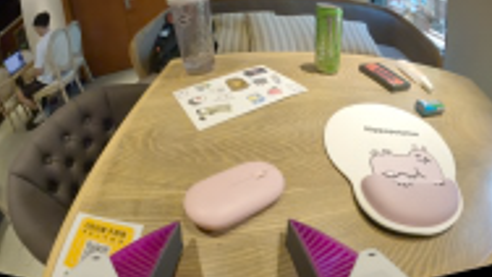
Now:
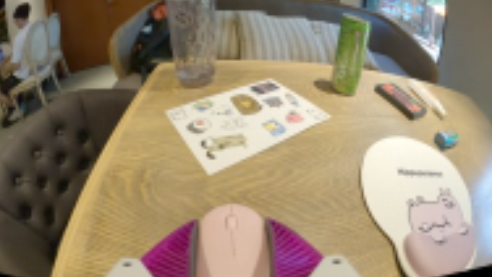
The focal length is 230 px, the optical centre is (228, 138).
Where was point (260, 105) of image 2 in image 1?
[248, 84]
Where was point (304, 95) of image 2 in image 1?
[289, 75]
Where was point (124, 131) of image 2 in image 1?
[140, 108]
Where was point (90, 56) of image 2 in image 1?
[112, 61]
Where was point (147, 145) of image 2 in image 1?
[157, 115]
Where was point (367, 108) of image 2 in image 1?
[347, 83]
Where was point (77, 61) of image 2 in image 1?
[99, 66]
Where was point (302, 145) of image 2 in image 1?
[277, 109]
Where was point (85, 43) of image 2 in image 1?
[106, 49]
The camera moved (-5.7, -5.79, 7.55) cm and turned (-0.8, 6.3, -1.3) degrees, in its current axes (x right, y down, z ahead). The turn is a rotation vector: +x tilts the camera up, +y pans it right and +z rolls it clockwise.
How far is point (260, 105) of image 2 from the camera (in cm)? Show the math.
In image 1: (248, 84)
Lens distortion: small
With the camera's turn undone = (248, 84) rotated by (0.8, -6.3, 1.3) degrees = (224, 81)
Shift in x = 224 - 260 = -36 px
Pixels from centre = 224 - 228 = -4 px
Depth = (focal length · move right - pixels from centre · move ahead) / shift = (230 · (-5.7) - (-4) · 7.55) / (-36) = (-1311 - (-30.2)) / (-36) = -1280.8 / (-36) = 35.6 cm
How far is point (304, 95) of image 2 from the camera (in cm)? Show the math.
In image 1: (289, 75)
Lens distortion: small
With the camera's turn undone = (289, 75) rotated by (0.8, -6.3, 1.3) degrees = (264, 74)
Shift in x = 264 - 304 = -40 px
Pixels from centre = 264 - 228 = 36 px
Depth = (focal length · move right - pixels from centre · move ahead) / shift = (230 · (-5.7) - 36 · 7.55) / (-40) = (-1311 - 271.8) / (-40) = -1582.8 / (-40) = 39.6 cm
